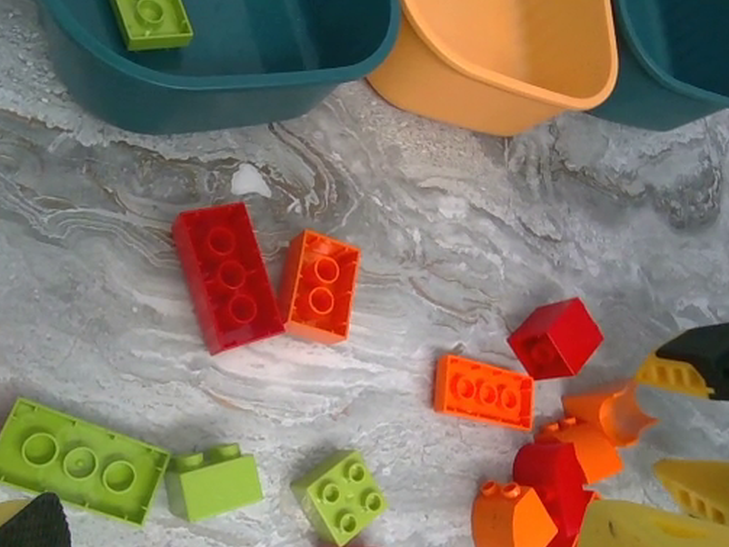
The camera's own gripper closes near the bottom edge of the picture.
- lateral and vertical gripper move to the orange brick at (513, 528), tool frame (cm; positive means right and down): 10.0, 14.6
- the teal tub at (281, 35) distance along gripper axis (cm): 28.0
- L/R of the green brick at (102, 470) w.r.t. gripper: left
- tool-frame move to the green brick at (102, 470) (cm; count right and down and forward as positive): -8.6, 8.1, 10.9
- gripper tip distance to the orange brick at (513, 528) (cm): 22.8
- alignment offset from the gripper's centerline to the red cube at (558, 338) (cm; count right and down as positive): 13.9, 7.9
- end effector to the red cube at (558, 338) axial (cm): 22.1
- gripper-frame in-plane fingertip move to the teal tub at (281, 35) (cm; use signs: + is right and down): -2.0, -7.8
